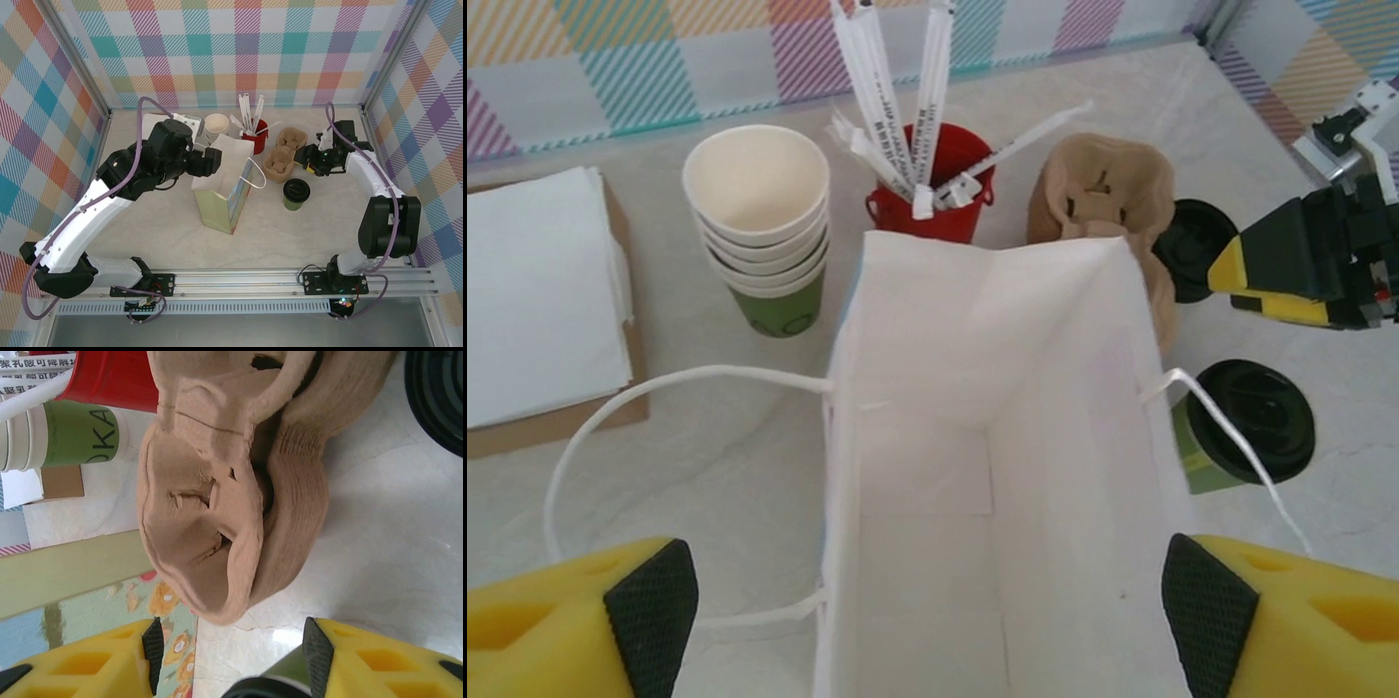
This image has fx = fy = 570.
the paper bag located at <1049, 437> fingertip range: 9.3 inches.
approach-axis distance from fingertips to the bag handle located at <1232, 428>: 9.4 inches.
